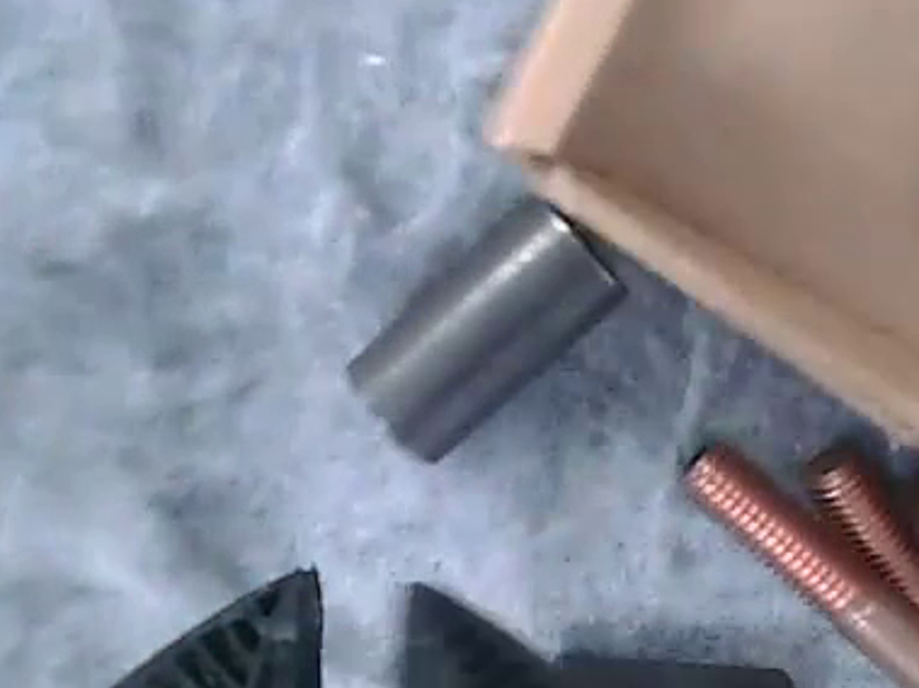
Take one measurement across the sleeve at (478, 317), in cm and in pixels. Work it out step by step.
Real size ≈ 1.9 cm
Endpoints: (442, 274), (532, 380)
Apparent size = sqrt((532 - 442)^2 + (380 - 274)^2) = 139 px
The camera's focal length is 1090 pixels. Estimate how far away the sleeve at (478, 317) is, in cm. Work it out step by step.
Distance from the camera = focal length * real size / apparent size = 1090 * 1.9 / 139 = 14.9 cm
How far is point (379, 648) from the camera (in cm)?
16.9
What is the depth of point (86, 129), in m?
0.151
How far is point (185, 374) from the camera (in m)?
0.159
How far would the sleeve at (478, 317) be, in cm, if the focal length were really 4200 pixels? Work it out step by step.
Distance from the camera = focal length * real size / apparent size = 4200 * 1.9 / 139 = 57.4 cm
